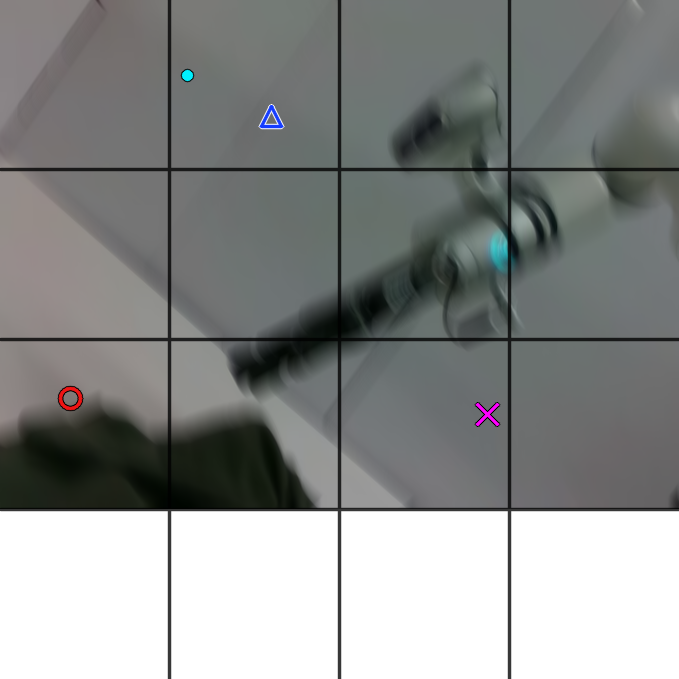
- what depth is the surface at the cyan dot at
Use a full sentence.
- The range from the camera to the surface at the cyan dot is 105.2 centimeters.
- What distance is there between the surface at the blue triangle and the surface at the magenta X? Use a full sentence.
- The real-world distance between the surface at the blue triangle and the surface at the magenta X is approximately 54.1 centimeters.
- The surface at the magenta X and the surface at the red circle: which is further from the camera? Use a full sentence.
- In this photo, of the surface at the magenta X and the surface at the red circle, the more distant one is the surface at the magenta X.
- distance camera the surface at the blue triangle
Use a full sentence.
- The surface at the blue triangle has a depth from the camera of 100.2 centimeters.
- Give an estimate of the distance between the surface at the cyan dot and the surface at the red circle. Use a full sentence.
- The real-world distance between the surface at the cyan dot and the surface at the red circle is approximately 67.2 centimeters.
